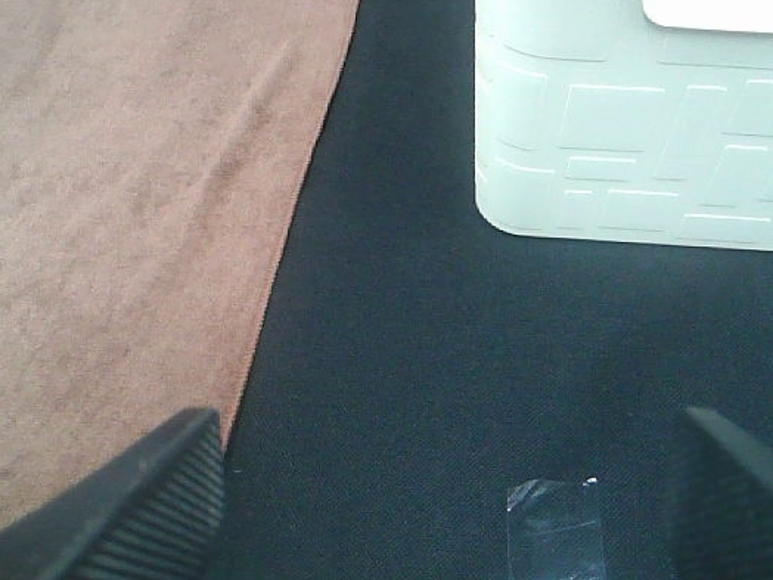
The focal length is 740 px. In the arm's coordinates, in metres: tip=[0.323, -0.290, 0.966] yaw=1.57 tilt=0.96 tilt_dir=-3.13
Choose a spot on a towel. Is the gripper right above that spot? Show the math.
Towel: at (121, 194)
Where the gripper would land: below the image
Offset right in the image ≈ -0.203 m
Offset up in the image ≈ 0.269 m
Image right, in the arm's axes = (cos(yaw), sin(yaw)) = (cos(1.57), sin(1.57)) = (0.001, 1.000)
Image up, in the arm's axes = (-sin(yaw), cos(yaw)) = (-1.000, 0.001)
Move = offset right × image right + offset up × image up = -0.203 × (0.001, 1.000) + 0.269 × (-1.000, 0.001) = (-0.269, -0.203) m
New position = tip + move = (0.323, -0.290) + (-0.269, -0.203) = (0.054, -0.493) m
Length of the move = √((-0.269)² + (-0.203)²) = 0.337 m
Lined up (within 0.02 m)? 0.337 ≥ 0.02, so no
